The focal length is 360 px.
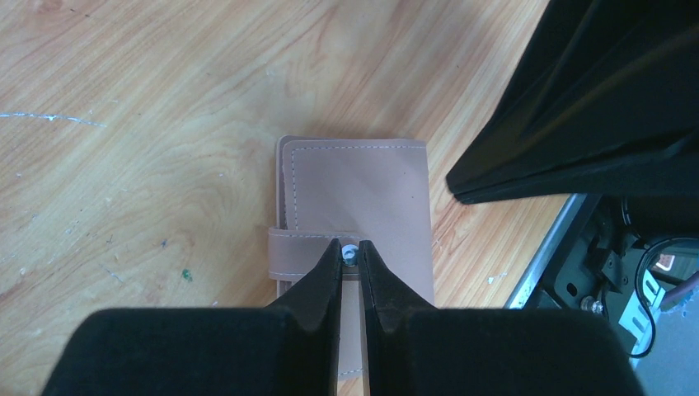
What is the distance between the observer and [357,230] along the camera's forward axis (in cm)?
16.3

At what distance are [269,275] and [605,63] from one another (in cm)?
14.0

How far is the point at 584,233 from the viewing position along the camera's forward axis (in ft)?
0.770

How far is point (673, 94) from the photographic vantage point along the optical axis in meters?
0.061

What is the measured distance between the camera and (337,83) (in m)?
0.178

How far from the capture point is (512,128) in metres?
0.110

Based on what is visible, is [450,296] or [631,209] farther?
[631,209]

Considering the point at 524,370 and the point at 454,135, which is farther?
the point at 454,135

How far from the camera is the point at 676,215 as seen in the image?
21.2 cm

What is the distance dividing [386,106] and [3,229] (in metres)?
0.168

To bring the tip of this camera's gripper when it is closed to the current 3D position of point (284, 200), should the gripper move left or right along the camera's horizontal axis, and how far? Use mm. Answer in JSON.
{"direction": "left", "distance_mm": 32}

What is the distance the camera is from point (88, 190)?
140 millimetres

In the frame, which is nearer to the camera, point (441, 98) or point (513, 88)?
point (513, 88)

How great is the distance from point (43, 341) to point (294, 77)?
5.86 inches

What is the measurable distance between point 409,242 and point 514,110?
82 mm

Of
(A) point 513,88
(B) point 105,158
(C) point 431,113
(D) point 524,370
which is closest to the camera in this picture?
(D) point 524,370

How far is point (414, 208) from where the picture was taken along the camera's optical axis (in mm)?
177

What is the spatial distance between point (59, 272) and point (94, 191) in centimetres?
3.3

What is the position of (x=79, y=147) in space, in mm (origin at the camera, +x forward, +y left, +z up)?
(139, 109, 21)

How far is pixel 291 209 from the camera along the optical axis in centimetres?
15.8

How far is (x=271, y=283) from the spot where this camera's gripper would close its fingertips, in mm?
46

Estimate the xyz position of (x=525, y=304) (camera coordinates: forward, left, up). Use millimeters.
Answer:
(226, -108, -65)

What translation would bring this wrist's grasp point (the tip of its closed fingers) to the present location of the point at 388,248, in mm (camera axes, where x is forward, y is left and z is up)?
(21, -16, -4)

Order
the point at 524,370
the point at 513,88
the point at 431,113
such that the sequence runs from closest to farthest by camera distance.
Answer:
1. the point at 524,370
2. the point at 513,88
3. the point at 431,113

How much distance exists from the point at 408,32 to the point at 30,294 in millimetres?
207

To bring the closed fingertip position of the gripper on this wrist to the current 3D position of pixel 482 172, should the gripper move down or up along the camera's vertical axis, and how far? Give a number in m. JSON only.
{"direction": "up", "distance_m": 0.028}

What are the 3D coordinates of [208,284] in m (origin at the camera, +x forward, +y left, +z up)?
(0.156, 0.065, -0.036)
